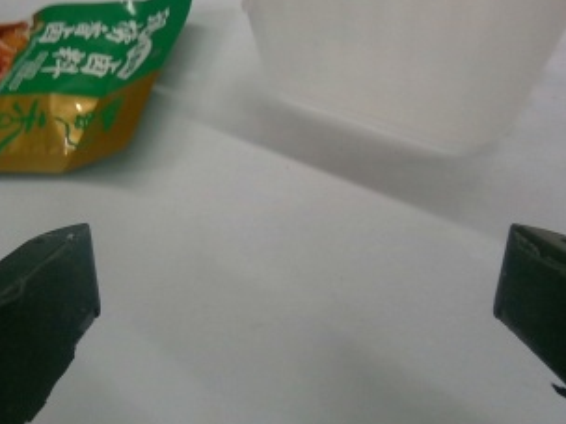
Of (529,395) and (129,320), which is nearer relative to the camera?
(529,395)

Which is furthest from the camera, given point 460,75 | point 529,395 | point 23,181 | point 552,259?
point 23,181

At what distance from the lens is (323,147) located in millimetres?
206

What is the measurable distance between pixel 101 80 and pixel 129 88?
40mm

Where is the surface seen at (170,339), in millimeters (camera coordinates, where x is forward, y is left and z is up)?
(156, 44, -50)

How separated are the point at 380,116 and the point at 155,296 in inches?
5.30

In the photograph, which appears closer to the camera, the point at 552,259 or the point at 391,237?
the point at 552,259

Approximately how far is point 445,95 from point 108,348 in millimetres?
170

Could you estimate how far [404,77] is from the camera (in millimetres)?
173

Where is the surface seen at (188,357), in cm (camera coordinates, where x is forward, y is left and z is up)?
(15.1, 3.6, -5.5)

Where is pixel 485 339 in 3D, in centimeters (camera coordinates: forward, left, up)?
(14.6, -7.1, -4.5)

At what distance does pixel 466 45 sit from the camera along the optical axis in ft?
0.481

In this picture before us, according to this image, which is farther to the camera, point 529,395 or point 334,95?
point 334,95

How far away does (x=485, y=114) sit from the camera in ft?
0.559

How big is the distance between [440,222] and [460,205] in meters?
0.013

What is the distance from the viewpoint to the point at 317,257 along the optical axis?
17.0cm

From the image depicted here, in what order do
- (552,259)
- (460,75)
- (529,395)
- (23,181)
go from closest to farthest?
(552,259)
(529,395)
(460,75)
(23,181)

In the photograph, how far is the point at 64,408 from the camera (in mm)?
145

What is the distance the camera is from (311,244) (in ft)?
0.573

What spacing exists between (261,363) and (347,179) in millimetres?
92

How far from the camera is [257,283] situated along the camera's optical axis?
167 mm

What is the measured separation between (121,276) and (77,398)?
0.051 metres

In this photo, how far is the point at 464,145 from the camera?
0.189 metres
